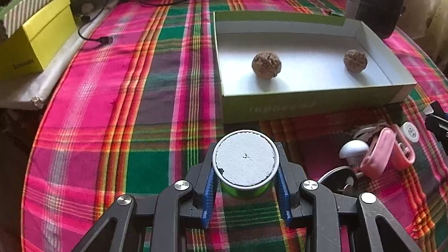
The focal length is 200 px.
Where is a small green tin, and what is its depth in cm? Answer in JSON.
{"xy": [245, 166], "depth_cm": 9.3}
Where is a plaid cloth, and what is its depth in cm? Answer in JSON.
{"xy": [96, 105], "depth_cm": 16.4}
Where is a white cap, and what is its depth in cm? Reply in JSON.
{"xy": [356, 147], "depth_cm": 13.2}
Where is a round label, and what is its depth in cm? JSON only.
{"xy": [410, 131], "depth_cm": 14.8}
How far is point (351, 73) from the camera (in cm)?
22.4
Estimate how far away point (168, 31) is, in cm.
25.8
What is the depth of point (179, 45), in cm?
23.5
